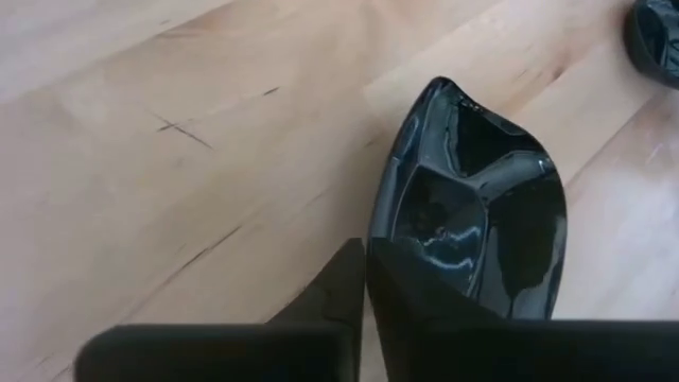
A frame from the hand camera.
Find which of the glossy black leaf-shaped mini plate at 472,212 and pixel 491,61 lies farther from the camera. Pixel 491,61.
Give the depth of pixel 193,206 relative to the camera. 10.3 cm.
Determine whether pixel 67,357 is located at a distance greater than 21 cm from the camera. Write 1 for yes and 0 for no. 0
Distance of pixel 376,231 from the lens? 11.0 cm.
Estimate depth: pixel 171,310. 10.0 cm.
